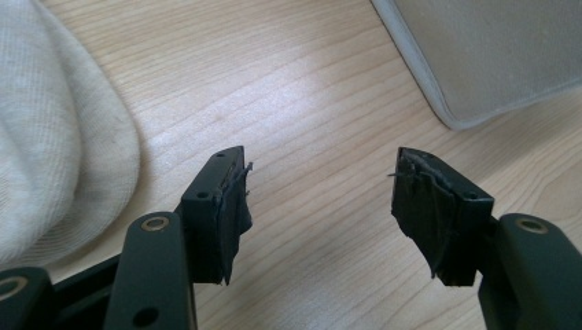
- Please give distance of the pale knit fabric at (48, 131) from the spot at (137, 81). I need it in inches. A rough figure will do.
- 2 inches.
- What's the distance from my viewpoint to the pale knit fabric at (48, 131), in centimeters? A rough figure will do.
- 8 centimeters.
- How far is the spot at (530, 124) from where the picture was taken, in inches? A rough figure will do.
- 6 inches.
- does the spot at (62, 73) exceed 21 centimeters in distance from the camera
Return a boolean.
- False
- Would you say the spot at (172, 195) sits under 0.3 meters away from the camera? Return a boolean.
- True
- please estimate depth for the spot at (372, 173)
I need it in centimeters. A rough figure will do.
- 14 centimeters.
